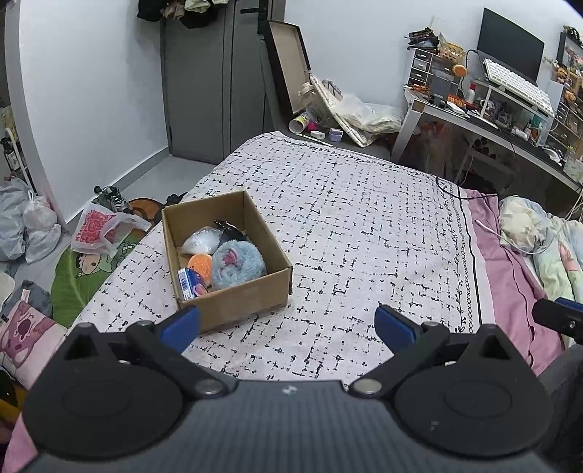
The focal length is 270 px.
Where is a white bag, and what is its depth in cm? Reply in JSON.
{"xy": [202, 241], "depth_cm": 43.5}
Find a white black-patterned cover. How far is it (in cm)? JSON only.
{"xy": [364, 226], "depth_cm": 56.1}
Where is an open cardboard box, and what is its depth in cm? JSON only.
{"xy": [233, 302], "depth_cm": 34.1}
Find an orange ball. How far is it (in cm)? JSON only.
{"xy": [201, 265], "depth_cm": 42.0}
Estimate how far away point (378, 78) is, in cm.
103.1
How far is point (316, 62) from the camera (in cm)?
108.1
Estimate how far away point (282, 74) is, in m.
0.863
